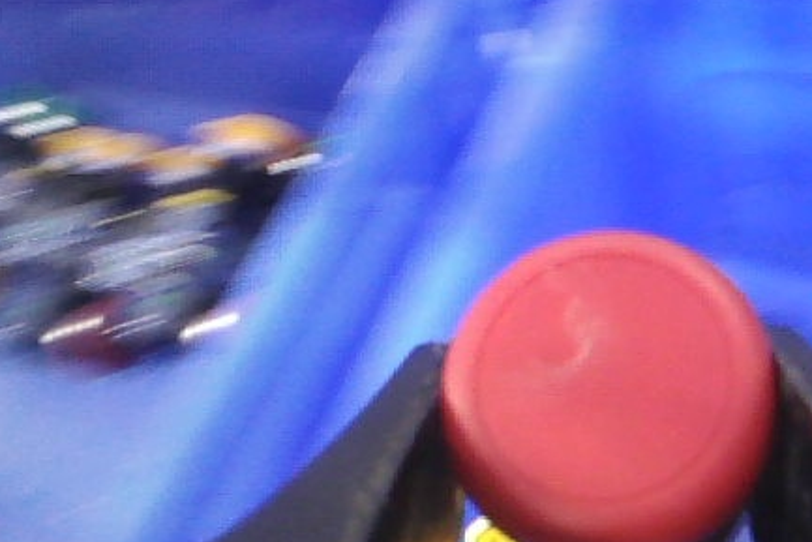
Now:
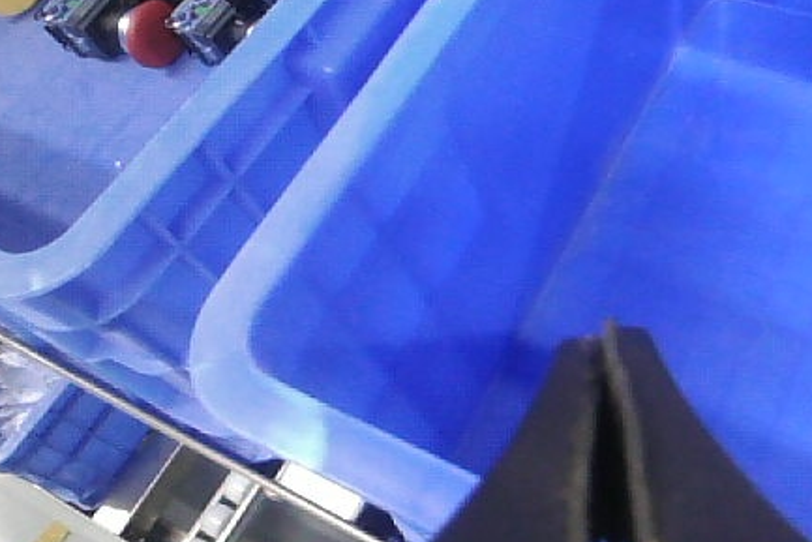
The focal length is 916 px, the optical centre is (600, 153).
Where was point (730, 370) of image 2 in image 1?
out of view
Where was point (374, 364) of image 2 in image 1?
out of view
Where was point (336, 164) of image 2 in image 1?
out of view
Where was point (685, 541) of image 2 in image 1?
on the gripper
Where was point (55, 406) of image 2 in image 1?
out of view
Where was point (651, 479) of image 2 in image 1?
on the gripper
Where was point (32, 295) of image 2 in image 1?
out of view
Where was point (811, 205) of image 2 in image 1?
out of view
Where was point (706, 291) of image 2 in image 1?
out of view
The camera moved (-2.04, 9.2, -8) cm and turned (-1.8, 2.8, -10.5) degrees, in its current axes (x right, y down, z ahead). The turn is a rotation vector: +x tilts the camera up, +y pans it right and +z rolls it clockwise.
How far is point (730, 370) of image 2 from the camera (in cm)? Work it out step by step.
Match in image 1: out of view, so can't triangulate
Depth by eye ≈ 36.7 cm
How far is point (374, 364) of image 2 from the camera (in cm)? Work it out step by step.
Match in image 1: out of view, so can't triangulate
Depth by eye ≈ 29.0 cm
